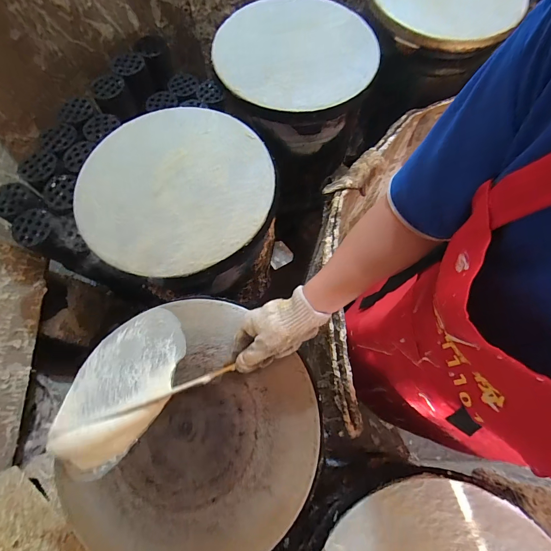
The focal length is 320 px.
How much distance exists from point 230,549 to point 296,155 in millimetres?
807

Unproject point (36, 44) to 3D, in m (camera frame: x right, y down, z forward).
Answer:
(-0.804, -0.776, 1.061)

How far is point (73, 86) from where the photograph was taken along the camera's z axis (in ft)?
4.023

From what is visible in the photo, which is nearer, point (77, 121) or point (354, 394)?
point (354, 394)

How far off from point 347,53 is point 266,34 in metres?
0.210

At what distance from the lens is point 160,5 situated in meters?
1.015

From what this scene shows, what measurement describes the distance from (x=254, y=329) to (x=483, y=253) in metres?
0.284

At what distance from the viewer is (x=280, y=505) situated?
44.1 centimetres

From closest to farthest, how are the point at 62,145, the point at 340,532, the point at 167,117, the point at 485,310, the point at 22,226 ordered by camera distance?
the point at 485,310 < the point at 340,532 < the point at 167,117 < the point at 22,226 < the point at 62,145

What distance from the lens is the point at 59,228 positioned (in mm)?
770

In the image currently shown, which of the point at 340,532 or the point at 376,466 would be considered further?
the point at 376,466

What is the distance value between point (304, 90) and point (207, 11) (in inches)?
35.46

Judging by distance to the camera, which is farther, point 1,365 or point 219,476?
point 1,365

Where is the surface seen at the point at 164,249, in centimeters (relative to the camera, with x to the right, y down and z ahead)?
(-19.9, -4.6, 56.9)

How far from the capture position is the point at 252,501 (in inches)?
17.21

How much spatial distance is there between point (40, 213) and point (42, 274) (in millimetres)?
263

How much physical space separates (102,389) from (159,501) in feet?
0.592

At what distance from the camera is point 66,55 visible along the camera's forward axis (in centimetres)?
111.3

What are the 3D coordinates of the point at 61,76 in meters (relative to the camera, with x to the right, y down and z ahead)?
(-0.800, -0.745, 1.181)

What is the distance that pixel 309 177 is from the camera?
947 millimetres

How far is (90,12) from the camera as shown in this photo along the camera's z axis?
3.270ft

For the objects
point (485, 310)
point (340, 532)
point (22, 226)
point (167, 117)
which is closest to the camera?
point (485, 310)

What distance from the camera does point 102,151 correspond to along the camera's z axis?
0.654 m
